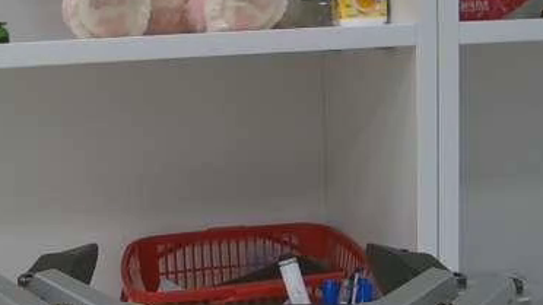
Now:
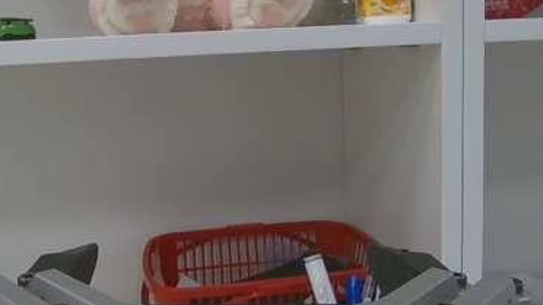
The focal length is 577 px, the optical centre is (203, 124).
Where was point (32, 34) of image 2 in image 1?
[6, 37]
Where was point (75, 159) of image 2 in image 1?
[54, 163]
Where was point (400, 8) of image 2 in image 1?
[376, 9]
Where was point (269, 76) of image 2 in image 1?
[249, 78]
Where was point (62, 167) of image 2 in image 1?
[41, 170]
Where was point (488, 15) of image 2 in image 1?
[465, 16]
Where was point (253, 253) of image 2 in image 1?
[234, 256]
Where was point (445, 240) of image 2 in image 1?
[421, 242]
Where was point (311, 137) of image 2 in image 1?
[292, 140]
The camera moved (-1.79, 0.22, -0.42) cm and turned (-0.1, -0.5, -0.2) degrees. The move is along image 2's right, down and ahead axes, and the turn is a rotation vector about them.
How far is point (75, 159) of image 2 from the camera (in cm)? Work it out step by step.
In image 1: (54, 163)
Lens distortion: small
Without the rotation = (54, 163) rotated by (0.1, 0.5, 0.2) degrees = (59, 161)
Shift in x = 59 - 75 = -16 px
Pixels from centre = 59 - 203 = -144 px
Depth = (focal length * move right - pixels from centre * move ahead) / shift = (577 * (-1.79) - (-144) * (-0.42)) / (-16) = (-1032.83 - 60.48) / (-16) = -1093.31 / (-16) = 68.3 cm
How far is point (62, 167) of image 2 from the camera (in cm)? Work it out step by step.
In image 1: (41, 170)
Lens distortion: small
Without the rotation = (41, 170) rotated by (0.1, 0.5, 0.2) degrees = (46, 168)
Shift in x = 46 - 62 = -16 px
Pixels from centre = 46 - 203 = -157 px
Depth = (focal length * move right - pixels from centre * move ahead) / shift = (577 * (-1.79) - (-157) * (-0.42)) / (-16) = (-1032.83 - 65.94) / (-16) = -1098.77 / (-16) = 68.7 cm
